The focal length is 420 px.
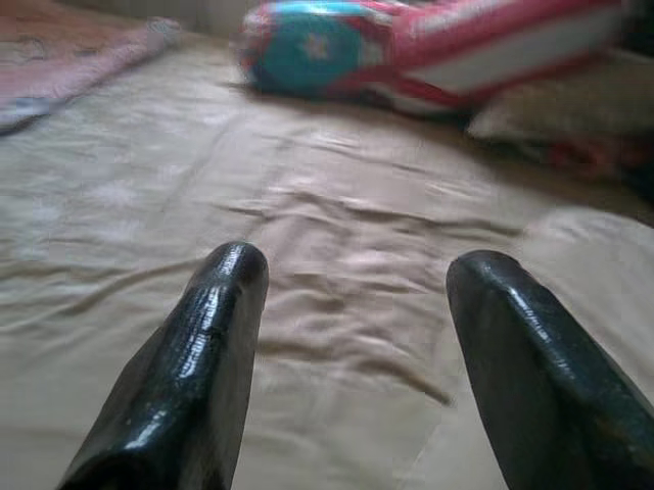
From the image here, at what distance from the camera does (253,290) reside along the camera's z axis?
90mm

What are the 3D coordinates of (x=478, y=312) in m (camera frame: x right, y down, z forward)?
(0.031, 0.014, 0.087)

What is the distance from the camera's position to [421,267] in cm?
64.7

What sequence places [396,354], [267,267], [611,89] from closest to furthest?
1. [267,267]
2. [396,354]
3. [611,89]

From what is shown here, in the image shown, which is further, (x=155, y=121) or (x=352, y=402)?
(x=155, y=121)

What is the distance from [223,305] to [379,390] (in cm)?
43.0

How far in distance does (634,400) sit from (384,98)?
1.087 metres

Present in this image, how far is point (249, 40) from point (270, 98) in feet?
0.474

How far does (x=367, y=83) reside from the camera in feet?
3.403

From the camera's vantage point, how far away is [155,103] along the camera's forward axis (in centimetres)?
94.2

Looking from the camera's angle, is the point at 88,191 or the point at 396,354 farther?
the point at 88,191

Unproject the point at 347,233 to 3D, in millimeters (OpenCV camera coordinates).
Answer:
(27, -21, 684)

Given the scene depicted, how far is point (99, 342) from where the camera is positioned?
45.8cm

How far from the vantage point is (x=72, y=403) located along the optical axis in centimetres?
40.1

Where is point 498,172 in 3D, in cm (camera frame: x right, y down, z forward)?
(36.4, -16.2, 90.7)

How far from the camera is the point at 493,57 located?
87.1cm

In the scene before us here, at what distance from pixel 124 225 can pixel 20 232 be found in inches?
5.10

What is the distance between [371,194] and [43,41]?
97.0 cm

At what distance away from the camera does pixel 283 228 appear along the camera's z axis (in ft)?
2.186

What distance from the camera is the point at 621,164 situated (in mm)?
948

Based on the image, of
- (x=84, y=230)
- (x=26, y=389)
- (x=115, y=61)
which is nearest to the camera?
(x=26, y=389)

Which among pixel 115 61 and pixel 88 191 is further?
pixel 115 61

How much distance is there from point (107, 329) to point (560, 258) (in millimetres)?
566
